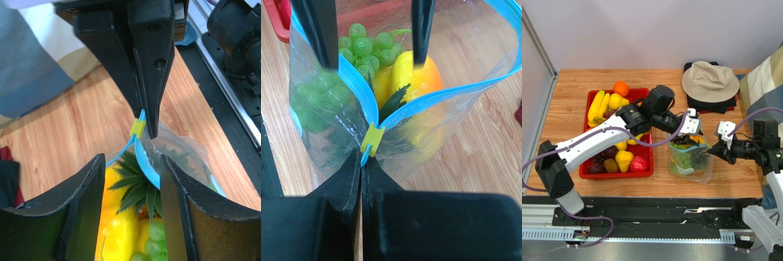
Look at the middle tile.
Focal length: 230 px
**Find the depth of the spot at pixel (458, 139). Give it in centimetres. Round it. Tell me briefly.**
40 cm or so.

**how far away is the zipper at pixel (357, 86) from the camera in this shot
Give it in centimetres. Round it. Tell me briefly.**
Depth: 13 cm.

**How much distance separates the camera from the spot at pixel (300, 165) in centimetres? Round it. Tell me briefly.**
About 34 cm.

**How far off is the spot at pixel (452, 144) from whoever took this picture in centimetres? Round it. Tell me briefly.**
39 cm.

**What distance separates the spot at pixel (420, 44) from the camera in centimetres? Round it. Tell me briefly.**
10 cm from the camera.

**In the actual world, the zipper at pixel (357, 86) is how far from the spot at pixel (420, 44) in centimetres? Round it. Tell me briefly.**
About 5 cm.

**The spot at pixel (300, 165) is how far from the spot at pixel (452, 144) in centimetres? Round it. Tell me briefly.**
Just about 24 cm.

